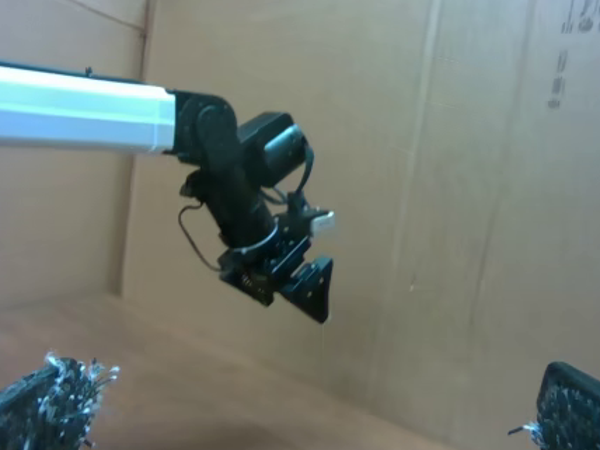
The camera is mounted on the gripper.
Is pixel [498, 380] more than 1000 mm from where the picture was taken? No.
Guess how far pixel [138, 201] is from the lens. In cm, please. 110.3 cm.
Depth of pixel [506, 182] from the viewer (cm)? 62.9 cm.
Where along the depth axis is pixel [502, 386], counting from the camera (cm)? 64.4 cm.
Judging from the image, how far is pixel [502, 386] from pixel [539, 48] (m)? 0.476 m.
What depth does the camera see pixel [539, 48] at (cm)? 59.5 cm.
